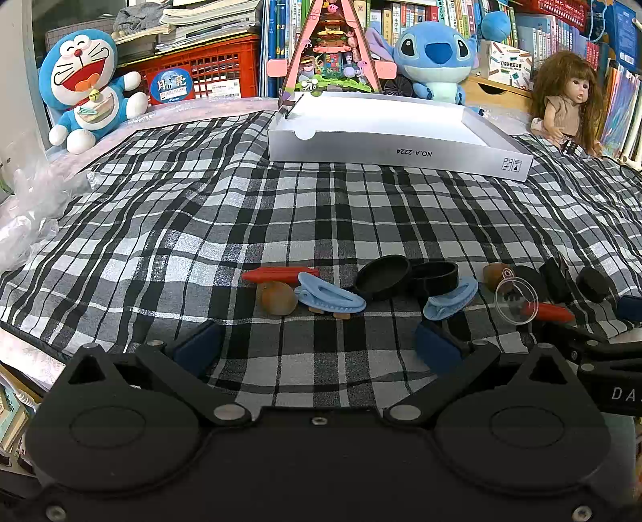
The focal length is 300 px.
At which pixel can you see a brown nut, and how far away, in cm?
(277, 299), 15.4 cm

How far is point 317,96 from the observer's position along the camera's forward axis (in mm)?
446

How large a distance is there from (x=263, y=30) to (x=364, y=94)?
9.97 inches

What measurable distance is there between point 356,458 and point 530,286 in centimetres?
16.0

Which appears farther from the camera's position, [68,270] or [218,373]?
[68,270]

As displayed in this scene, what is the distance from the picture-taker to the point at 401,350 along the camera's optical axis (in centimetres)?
14.2

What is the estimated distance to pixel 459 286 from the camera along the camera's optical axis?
16.1 cm

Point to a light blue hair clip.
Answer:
[331, 295]

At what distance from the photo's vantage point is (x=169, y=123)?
1.418 ft

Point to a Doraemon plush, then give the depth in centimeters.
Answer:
(86, 86), 35.2 centimeters

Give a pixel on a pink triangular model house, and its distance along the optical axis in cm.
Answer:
(331, 52), 42.1 cm

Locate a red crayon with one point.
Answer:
(281, 274)

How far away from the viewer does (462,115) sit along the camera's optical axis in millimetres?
439

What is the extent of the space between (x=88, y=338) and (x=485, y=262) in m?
0.267

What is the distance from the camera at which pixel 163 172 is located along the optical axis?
0.954 feet

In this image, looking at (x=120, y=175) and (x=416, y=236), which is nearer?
(x=416, y=236)

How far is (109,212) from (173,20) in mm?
455

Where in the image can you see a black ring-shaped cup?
(435, 277)

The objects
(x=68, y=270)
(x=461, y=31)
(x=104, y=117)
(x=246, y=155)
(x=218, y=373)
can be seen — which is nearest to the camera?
(x=218, y=373)

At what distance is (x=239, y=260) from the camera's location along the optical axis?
0.620ft

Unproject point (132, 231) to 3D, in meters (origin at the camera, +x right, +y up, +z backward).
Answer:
(-0.149, 0.017, -0.206)

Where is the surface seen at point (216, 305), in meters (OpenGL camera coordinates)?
(-0.059, -0.030, -0.162)

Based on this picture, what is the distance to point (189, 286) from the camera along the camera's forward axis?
166 mm
